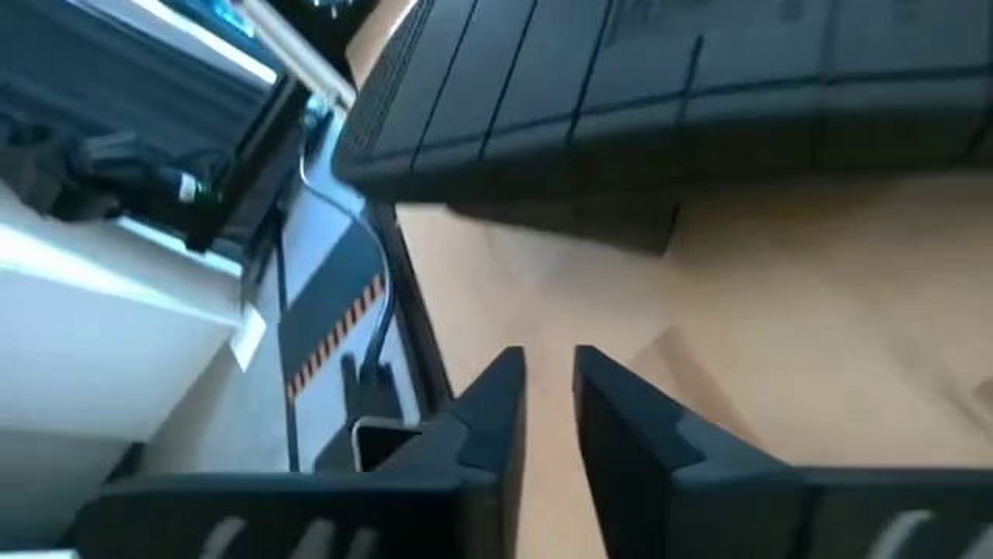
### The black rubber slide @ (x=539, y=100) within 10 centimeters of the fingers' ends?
yep

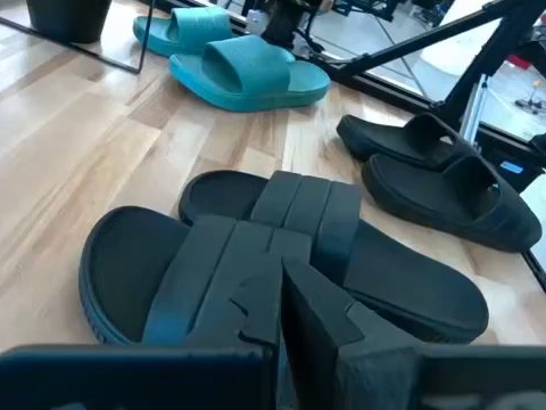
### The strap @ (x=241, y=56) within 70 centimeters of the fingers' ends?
yep

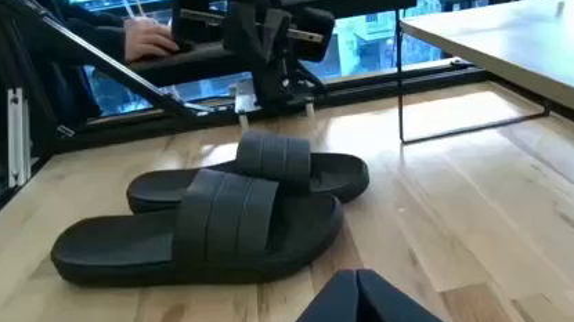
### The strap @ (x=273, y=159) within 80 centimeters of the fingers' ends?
yep

